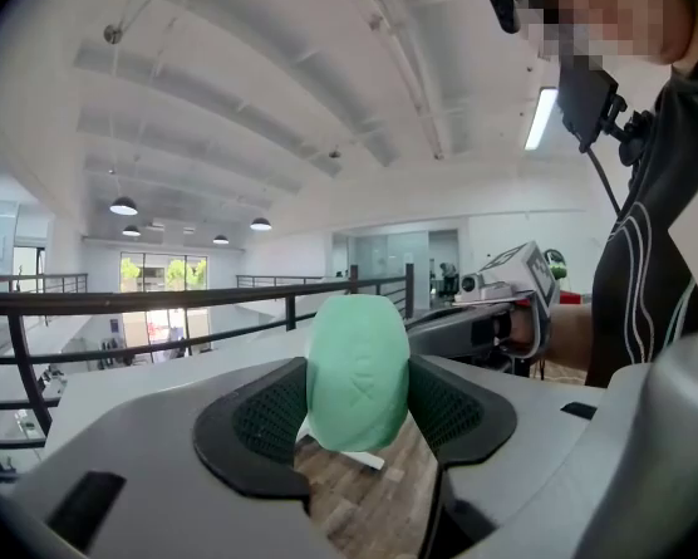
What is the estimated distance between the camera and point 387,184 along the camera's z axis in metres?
4.65

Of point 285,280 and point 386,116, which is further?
point 285,280

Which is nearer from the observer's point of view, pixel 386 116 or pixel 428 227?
pixel 386 116

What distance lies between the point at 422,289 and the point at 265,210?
22.868 ft

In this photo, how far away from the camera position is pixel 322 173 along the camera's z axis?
17.241 ft

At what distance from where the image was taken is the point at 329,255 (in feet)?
20.29

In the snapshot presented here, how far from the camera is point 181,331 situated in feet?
20.46

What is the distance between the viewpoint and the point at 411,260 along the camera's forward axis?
6.54m

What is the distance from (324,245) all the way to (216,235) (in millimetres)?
5308

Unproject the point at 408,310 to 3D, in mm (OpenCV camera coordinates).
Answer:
(1446, 776, 4479)

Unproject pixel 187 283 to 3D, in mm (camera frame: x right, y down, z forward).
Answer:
(-7004, 271, 6843)

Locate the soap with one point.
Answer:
(358, 371)

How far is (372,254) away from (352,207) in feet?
8.16

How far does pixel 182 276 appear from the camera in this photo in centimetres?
664.2

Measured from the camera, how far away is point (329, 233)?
6.06 metres

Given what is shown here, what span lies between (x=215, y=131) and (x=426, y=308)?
25.555 ft

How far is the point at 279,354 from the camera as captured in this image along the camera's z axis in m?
0.90
